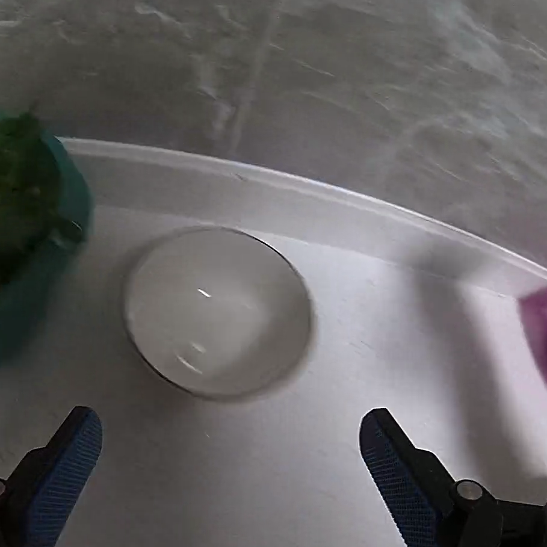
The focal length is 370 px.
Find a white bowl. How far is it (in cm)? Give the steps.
Pixel: (218, 313)
Edges: (144, 255), (292, 371)
Apparent size = √((292 − 144)² + (371 − 255)²) = 188 px
Real size ≈ 13.7 cm
Distance from the camera = focal length × real size ÷ apparent size = 370 × 13.7 ÷ 188 = 27.0 cm
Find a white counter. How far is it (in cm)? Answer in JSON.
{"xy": [217, 529], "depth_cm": 19.9}
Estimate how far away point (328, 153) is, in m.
0.222
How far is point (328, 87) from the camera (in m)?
0.178
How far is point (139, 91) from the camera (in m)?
0.185
